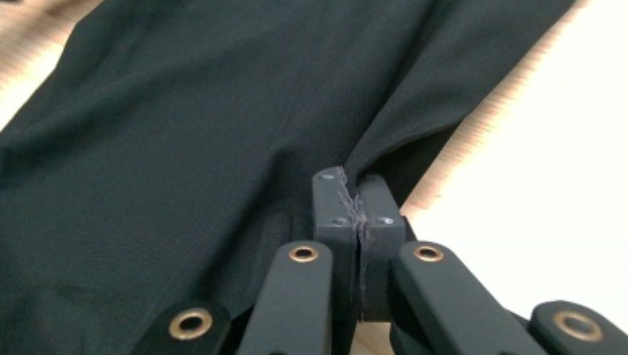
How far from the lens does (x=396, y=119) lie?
0.13 meters

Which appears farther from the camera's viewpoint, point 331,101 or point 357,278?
point 331,101

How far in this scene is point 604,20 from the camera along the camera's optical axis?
0.495 ft

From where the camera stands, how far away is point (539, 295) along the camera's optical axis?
0.12 metres

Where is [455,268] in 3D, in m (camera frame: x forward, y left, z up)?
(0.067, -0.027, -0.017)

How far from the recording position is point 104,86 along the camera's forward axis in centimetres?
22.1

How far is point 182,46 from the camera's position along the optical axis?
0.22 metres

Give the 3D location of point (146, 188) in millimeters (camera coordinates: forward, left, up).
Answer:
(181, 86, -6)

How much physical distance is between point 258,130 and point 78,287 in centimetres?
11.1

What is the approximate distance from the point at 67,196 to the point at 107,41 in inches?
4.46

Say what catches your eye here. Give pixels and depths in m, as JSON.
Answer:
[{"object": "garment", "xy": [216, 104], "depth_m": 0.194}]

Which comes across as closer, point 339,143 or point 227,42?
point 339,143

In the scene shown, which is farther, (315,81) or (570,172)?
(315,81)

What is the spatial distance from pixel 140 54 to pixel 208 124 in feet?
0.28

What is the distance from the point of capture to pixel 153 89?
20.8cm

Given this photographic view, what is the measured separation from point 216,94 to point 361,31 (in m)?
0.09

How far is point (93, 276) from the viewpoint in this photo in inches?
6.44

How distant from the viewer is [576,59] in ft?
0.48
